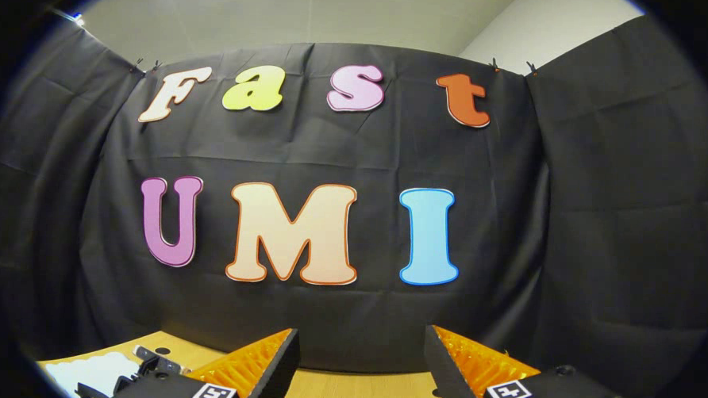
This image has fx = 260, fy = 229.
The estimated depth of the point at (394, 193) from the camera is 0.742 m.
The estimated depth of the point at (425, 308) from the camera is 0.646 m.
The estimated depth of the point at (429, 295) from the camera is 0.655 m.
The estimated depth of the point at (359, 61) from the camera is 0.873 m.
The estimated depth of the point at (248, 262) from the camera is 0.646 m.
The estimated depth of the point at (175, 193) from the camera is 0.680 m.
